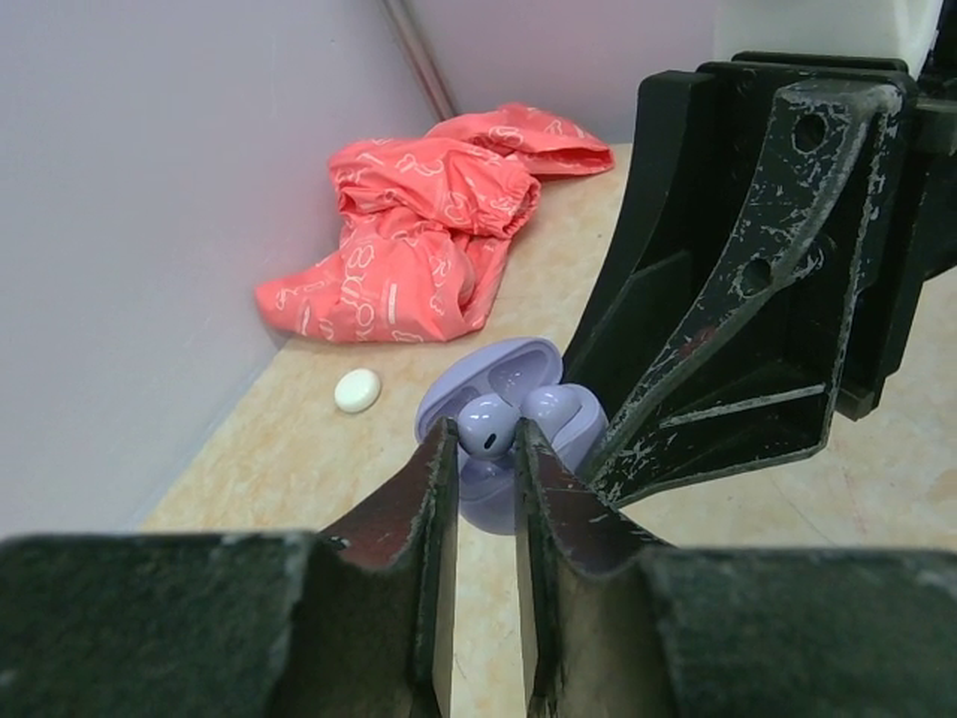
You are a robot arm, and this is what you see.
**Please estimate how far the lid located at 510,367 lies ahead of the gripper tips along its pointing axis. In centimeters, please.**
2.3 cm

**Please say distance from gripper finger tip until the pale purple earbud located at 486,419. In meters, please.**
0.012 m

